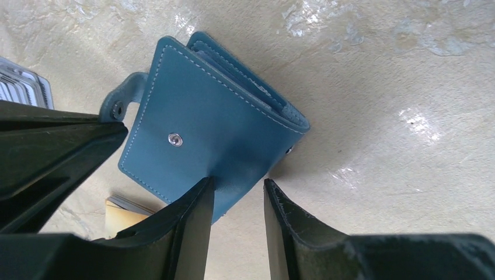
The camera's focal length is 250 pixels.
would the card holder at (217, 128) be more than 100 mm across
[A] Yes [B] No
B
